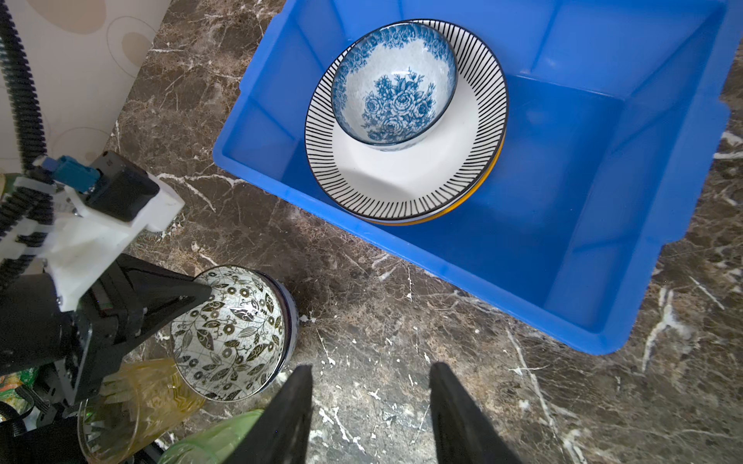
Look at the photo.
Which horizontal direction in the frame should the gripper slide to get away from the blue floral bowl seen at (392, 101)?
Left

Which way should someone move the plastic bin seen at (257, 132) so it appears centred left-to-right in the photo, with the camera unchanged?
Right

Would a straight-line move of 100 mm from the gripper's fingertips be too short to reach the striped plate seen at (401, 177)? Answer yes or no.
Yes

